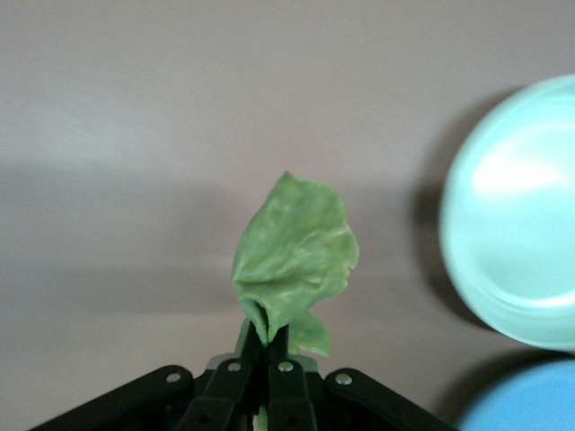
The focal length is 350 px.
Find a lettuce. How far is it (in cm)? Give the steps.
Position in the image: (295, 258)
Endpoints: (271, 341), (319, 182)
Size in the image = sqrt((319 - 271)^2 + (341 - 182)^2) = 166 px
Actual size: about 6.5 cm
Depth = focal length * actual size / size in the image = 350 * 6.5 / 166 = 13.7 cm
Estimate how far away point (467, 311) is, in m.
0.276
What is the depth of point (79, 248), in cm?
25.4
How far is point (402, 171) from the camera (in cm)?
26.0
